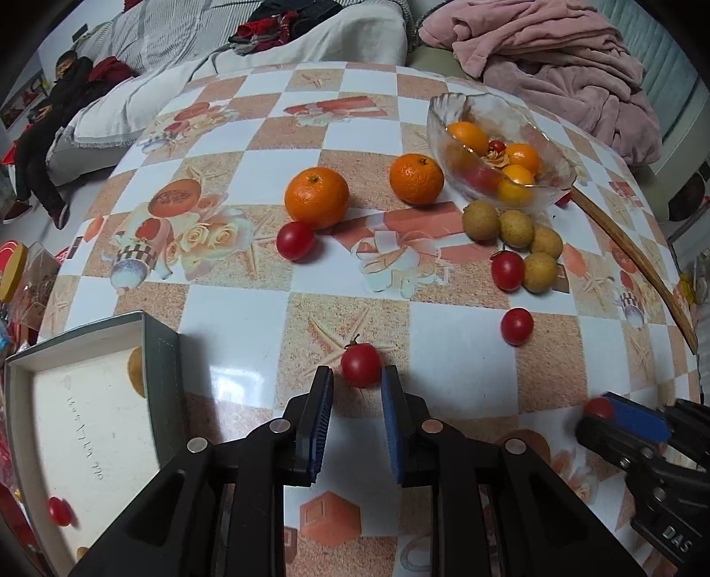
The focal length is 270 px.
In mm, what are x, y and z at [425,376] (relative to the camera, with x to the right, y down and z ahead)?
(35, 37, 133)

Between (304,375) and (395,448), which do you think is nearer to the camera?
(395,448)

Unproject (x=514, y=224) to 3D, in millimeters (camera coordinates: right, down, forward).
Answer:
(102, -51, 152)

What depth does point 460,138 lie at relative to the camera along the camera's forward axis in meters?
0.175

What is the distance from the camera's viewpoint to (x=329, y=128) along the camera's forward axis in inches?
8.23

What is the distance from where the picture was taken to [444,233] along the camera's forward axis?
0.554ft

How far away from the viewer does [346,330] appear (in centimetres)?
14.1

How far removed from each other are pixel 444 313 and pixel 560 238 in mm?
107

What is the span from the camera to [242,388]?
12.6cm

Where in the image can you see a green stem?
(353, 342)

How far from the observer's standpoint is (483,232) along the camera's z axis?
15.5 cm

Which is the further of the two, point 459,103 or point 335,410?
point 459,103

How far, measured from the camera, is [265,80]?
0.248m

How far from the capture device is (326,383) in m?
0.107

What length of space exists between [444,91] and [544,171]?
0.175 meters

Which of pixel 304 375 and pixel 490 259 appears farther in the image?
pixel 490 259

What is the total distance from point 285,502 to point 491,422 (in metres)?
0.114

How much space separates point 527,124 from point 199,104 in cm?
37.2
